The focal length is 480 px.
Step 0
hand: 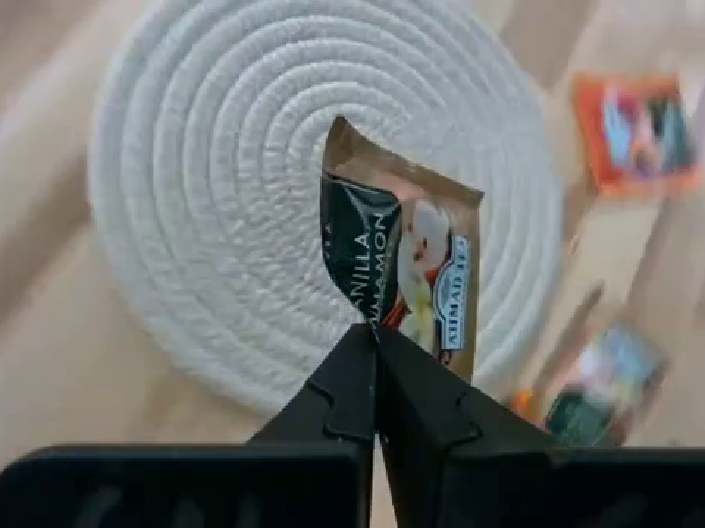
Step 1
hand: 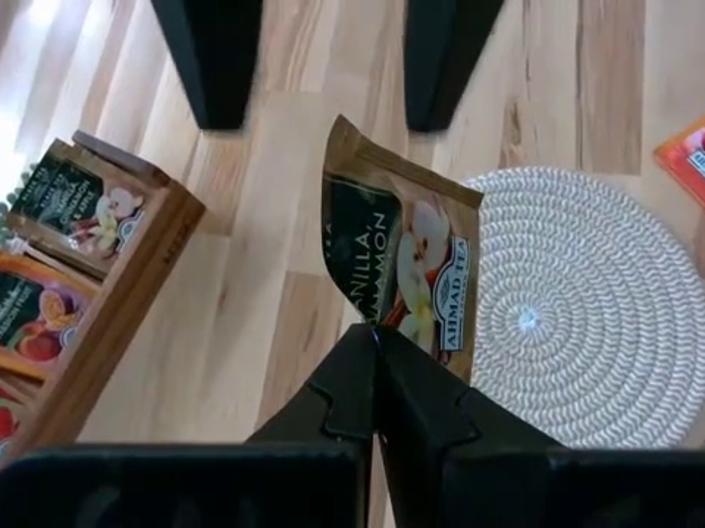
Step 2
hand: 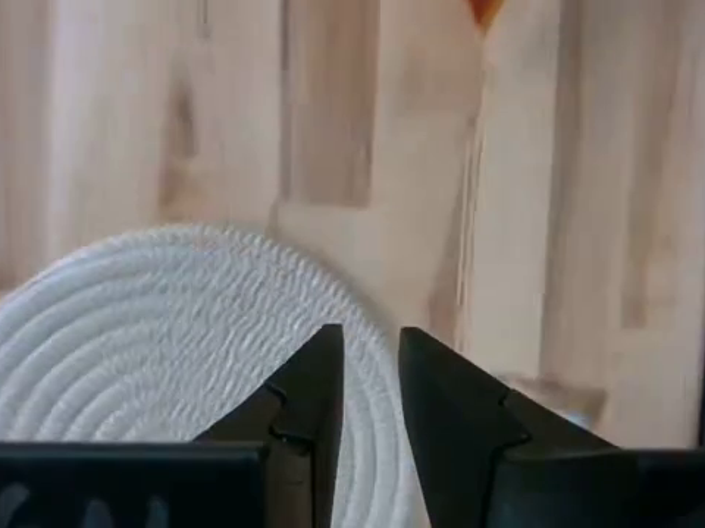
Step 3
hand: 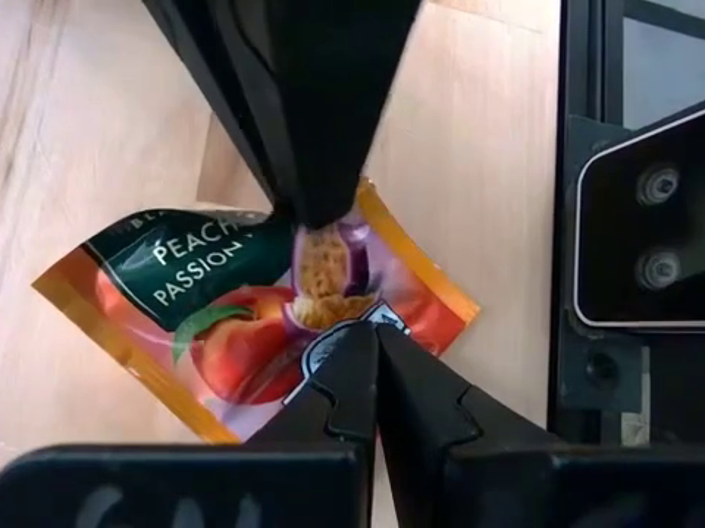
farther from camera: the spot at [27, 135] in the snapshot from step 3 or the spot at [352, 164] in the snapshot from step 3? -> the spot at [27, 135] in the snapshot from step 3
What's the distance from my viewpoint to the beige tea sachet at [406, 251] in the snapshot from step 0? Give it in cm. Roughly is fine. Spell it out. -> eleven centimetres
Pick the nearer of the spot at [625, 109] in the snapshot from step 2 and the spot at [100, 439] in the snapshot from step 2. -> the spot at [100, 439] in the snapshot from step 2
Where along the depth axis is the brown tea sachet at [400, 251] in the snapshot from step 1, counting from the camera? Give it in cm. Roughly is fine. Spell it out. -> eleven centimetres
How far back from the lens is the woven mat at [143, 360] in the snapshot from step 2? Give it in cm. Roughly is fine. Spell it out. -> nineteen centimetres
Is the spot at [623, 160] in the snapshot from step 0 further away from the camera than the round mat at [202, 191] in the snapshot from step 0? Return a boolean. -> true
